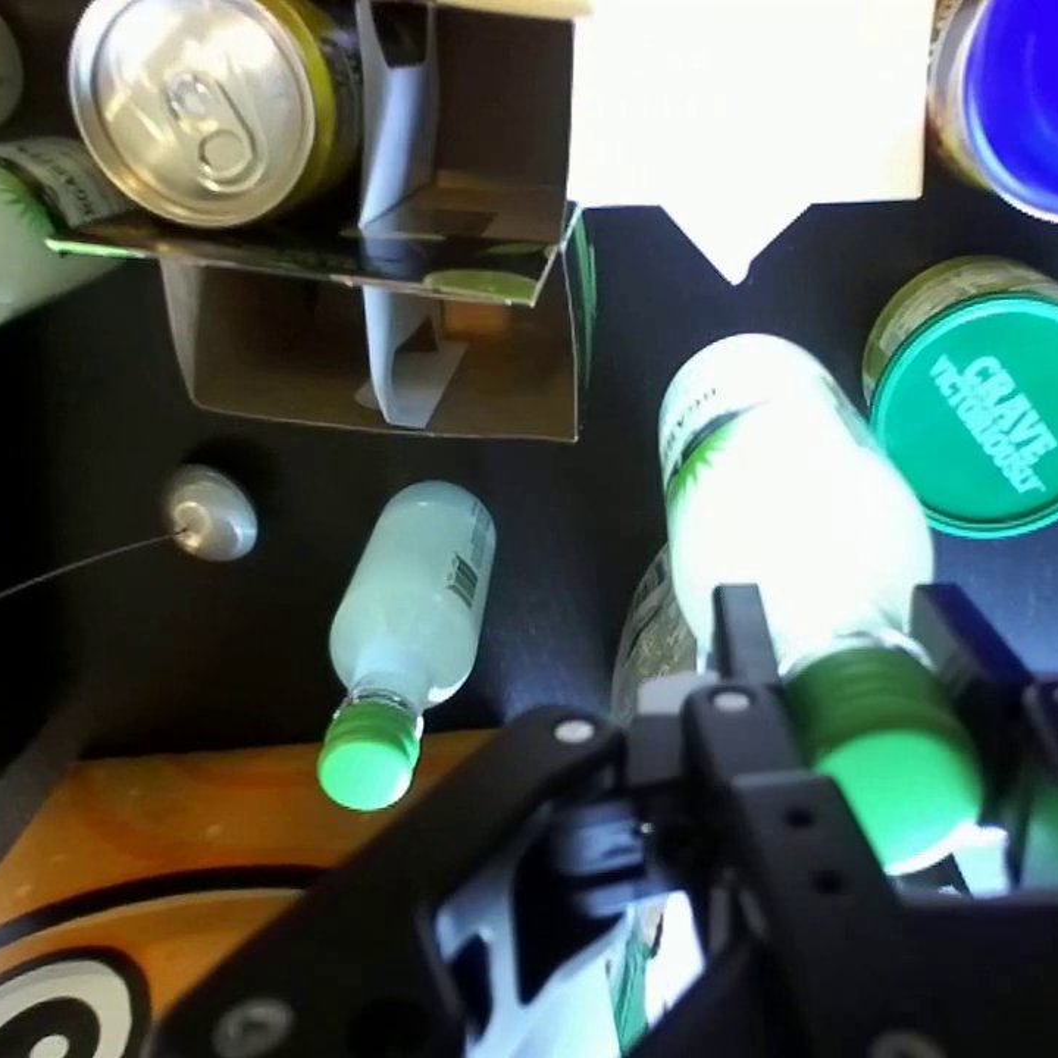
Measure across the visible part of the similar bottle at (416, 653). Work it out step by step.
Physical size: about 4.7 cm
Endpoints: (334, 617), (467, 676)
Size in the image = sqrt((467 - 334)^2 + (676 - 617)^2) = 145 px
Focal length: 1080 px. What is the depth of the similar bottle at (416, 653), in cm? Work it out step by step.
Distance from the camera = focal length * physical size / size in the image = 1080 * 4.7 / 145 = 35.0 cm
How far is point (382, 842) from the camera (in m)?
0.10
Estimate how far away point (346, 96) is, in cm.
26.3
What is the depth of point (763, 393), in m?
0.23
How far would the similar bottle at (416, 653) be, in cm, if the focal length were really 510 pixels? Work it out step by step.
Distance from the camera = focal length * physical size / size in the image = 510 * 4.7 / 145 = 16.5 cm
